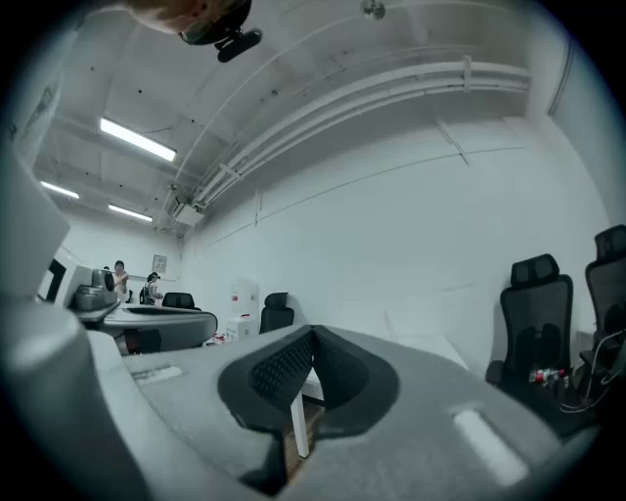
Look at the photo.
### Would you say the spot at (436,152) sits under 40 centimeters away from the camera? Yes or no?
No.

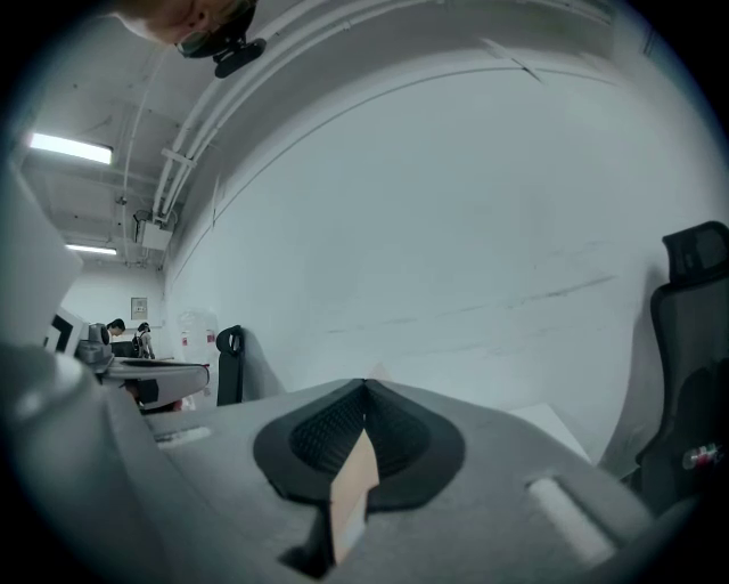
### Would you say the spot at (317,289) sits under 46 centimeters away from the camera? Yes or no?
No.

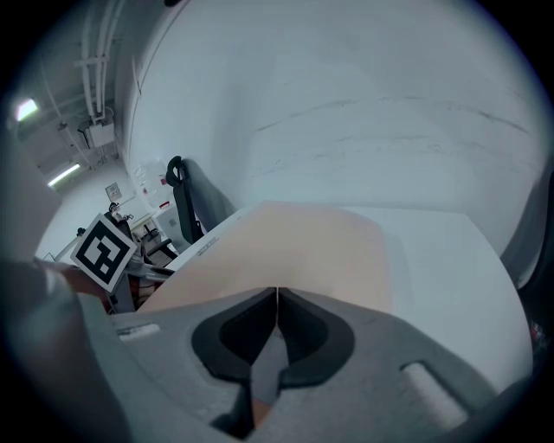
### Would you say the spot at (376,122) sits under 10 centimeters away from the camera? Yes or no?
No.

